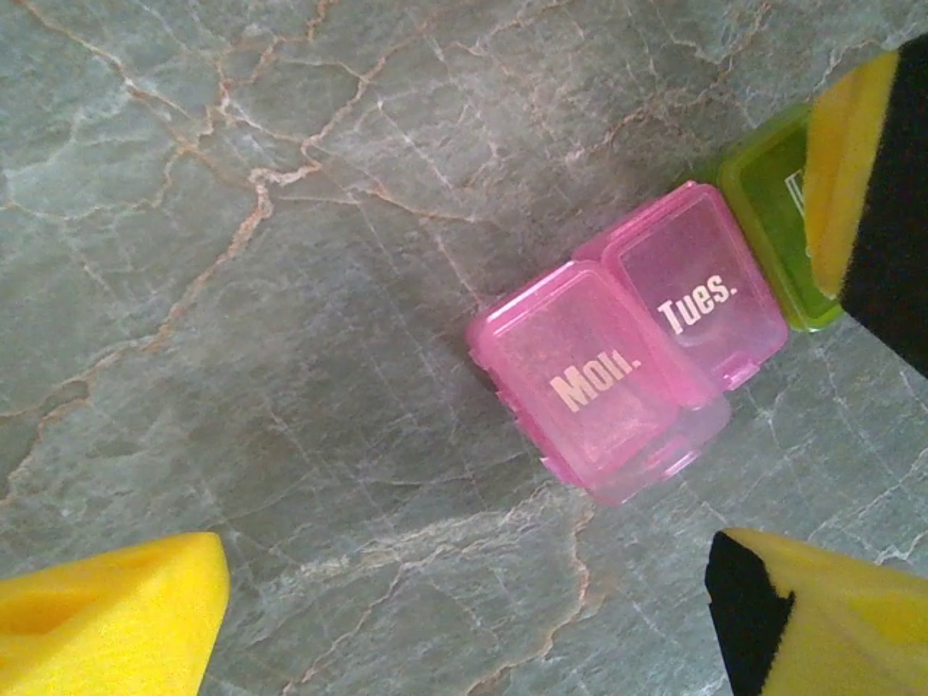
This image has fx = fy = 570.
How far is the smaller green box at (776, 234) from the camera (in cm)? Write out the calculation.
Actual span ≈ 4.1 cm
Edges: (761, 127), (790, 327)
Span in pixels = √((790 − 761)² + (327 − 127)²) = 202 px
Depth = focal length × actual span ÷ span in pixels = 570 × 4.1 ÷ 202 = 11.6 cm
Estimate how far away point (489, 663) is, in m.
0.139
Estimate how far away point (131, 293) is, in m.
0.114
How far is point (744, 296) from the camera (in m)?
0.116
